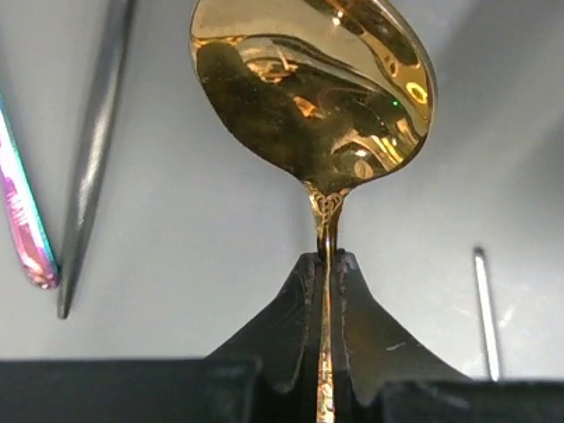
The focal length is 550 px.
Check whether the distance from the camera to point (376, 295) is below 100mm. No
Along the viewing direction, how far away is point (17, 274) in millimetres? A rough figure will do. Approx. 204mm
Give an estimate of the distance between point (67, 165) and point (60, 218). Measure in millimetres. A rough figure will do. Approx. 24mm
